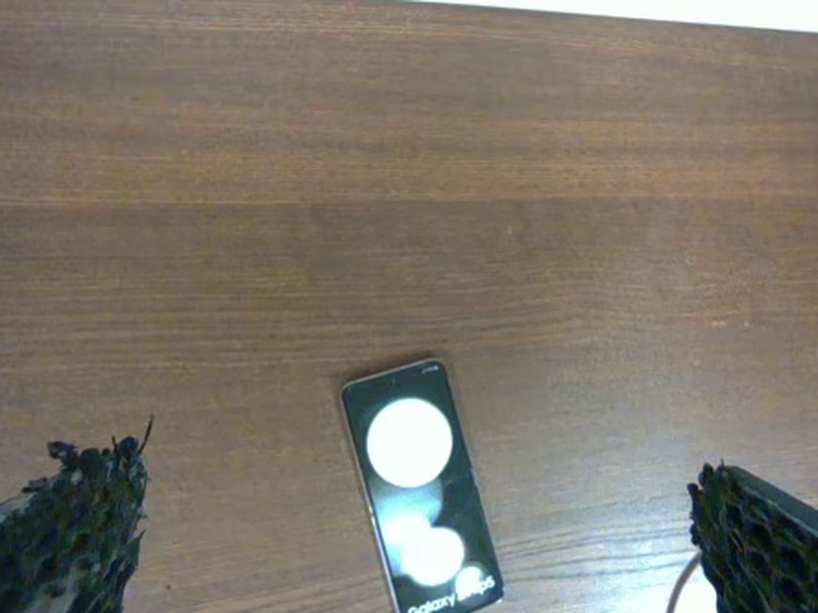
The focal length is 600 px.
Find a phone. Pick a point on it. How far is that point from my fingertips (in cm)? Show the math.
Where the fingertips would meet: pixel (425, 494), depth ≈ 9.5 cm
Phone: pixel (436, 547), depth ≈ 38.6 cm
Ahead = object depth - fingertip depth = 38.6 - 9.5 = 29.1 cm
Right of the fingertips ≈ 0.4 cm
Down from the fingertips ≈ 13.8 cm
Distance = √(ahead² + right² + down²) = √(29.1² + 0.4² + 13.8²) = 32.2 cm
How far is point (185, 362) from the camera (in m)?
0.367
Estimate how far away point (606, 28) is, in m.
0.470
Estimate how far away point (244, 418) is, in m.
0.371
